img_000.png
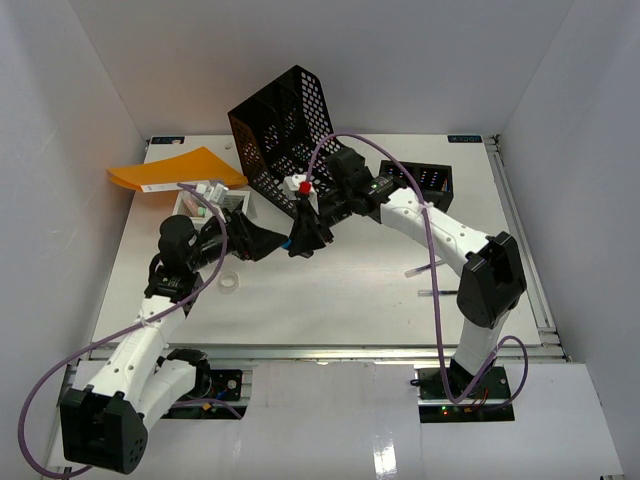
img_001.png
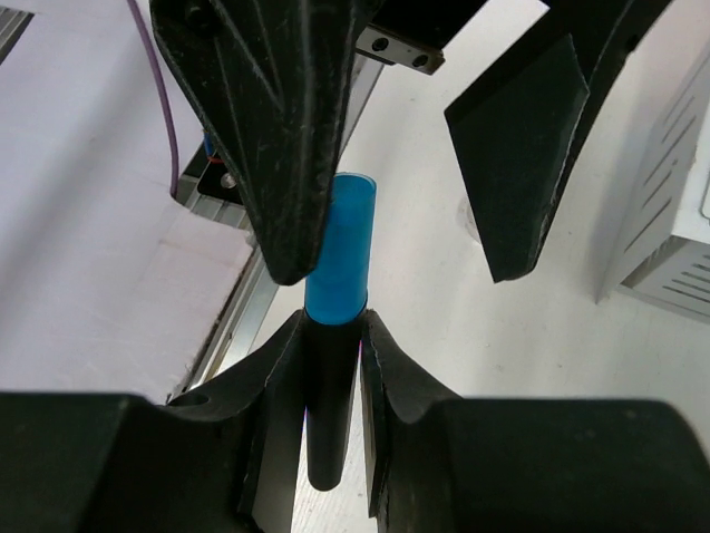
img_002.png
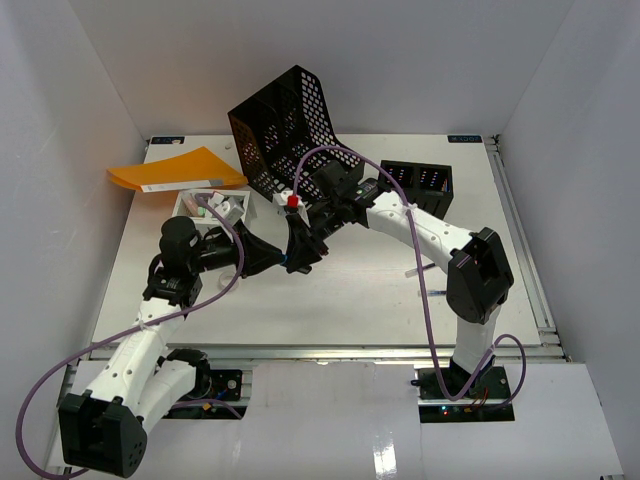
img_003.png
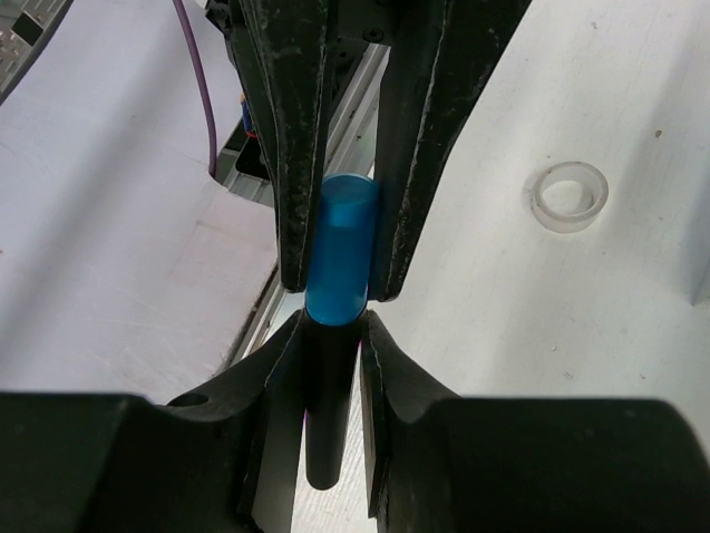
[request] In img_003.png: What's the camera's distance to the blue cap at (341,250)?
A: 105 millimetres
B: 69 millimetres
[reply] A
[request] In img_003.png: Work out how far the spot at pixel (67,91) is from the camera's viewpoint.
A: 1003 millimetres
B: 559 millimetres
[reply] B
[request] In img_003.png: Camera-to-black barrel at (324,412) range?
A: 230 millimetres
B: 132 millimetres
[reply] B
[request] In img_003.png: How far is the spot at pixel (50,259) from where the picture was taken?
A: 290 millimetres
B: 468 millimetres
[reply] B
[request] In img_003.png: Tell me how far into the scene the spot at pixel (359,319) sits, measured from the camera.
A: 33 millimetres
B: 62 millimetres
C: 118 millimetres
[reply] C
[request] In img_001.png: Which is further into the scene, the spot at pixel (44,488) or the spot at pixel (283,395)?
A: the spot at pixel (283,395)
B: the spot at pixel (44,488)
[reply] A
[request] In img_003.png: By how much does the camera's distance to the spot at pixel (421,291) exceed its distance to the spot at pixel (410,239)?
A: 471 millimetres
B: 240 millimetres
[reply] B
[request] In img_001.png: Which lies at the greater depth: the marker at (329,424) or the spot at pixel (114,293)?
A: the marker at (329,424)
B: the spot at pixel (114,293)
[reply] B
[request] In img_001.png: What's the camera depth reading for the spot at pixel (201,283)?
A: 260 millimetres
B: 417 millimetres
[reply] B
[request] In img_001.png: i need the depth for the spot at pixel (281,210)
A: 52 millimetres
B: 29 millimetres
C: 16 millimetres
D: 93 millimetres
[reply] D
